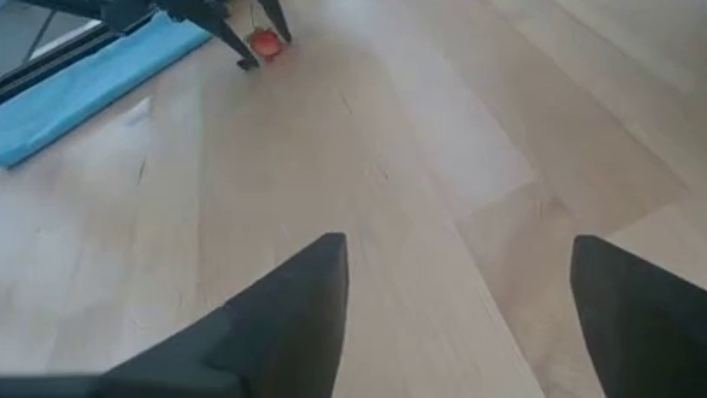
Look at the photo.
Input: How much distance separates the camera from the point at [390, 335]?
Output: 24 centimeters.
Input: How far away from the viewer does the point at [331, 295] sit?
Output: 9 centimeters.
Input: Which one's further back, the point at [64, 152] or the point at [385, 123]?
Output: The point at [64, 152].
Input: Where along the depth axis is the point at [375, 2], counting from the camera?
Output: 47 centimeters.
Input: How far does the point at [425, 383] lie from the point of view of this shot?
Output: 21 centimeters.
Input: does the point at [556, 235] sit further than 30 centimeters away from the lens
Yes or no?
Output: No.
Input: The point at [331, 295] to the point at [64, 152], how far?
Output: 51 centimeters.
